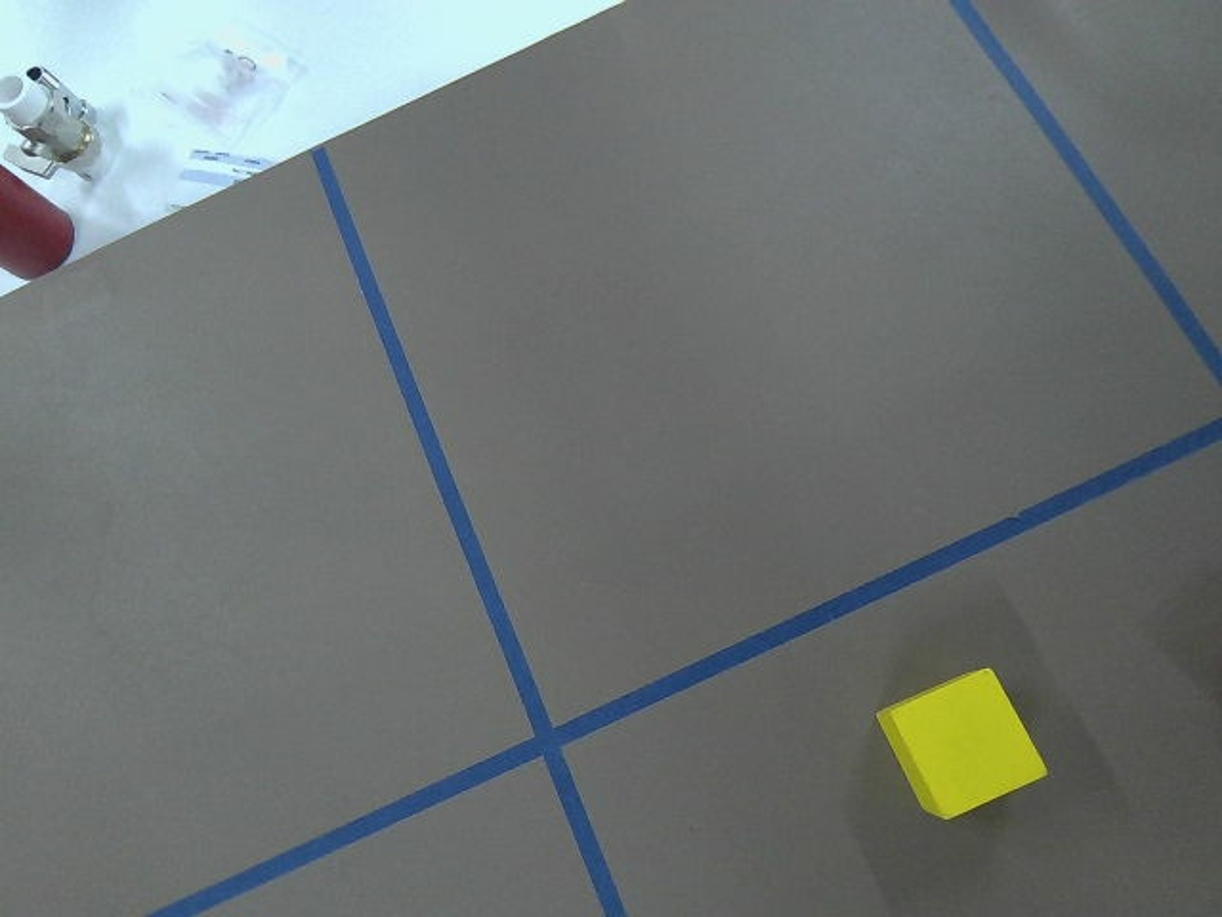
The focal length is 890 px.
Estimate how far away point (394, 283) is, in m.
0.548
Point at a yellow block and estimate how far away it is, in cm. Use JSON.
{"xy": [961, 744], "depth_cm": 39.1}
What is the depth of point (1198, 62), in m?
0.513
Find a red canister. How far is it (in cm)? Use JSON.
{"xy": [35, 230], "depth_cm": 66.2}
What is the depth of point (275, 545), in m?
0.515
